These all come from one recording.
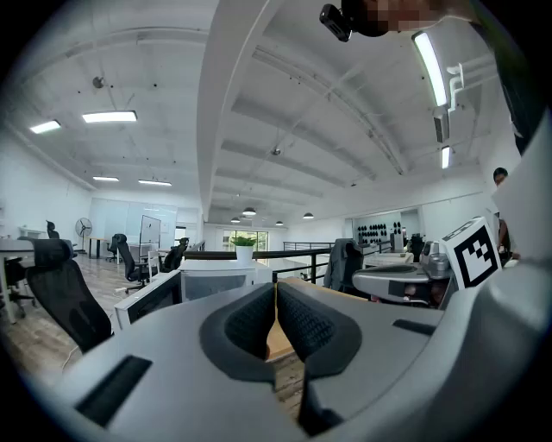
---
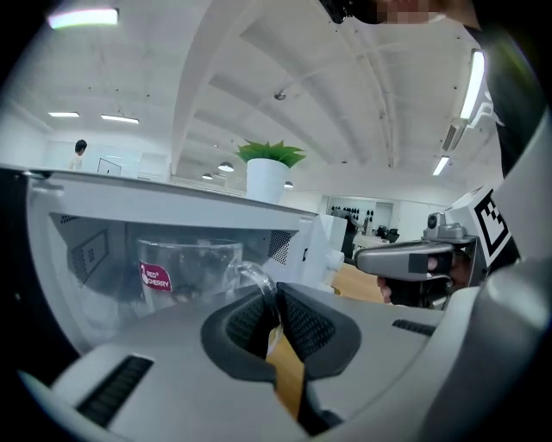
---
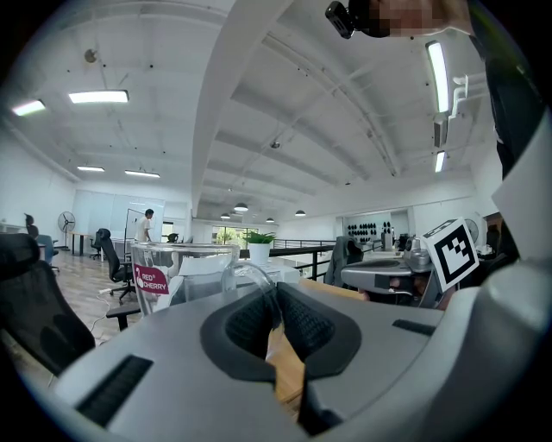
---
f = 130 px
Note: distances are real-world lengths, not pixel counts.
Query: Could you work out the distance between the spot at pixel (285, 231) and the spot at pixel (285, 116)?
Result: Roughly 5.21m in a straight line.
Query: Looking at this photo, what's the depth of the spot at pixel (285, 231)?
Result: 6.76m.
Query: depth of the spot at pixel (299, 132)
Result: It's about 2.80m away.
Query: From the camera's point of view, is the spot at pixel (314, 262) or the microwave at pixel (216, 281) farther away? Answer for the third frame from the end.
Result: The farther one is the spot at pixel (314, 262).
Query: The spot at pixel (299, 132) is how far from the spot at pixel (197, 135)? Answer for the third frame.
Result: They're about 2.49m apart.
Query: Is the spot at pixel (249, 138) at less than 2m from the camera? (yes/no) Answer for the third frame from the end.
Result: no
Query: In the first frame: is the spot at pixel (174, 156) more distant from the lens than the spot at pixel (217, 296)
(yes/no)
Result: yes
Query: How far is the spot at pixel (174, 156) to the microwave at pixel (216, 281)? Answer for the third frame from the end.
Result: I'd say 4.77m.
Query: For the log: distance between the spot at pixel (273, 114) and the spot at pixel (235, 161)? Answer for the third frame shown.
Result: I get 2.35m.
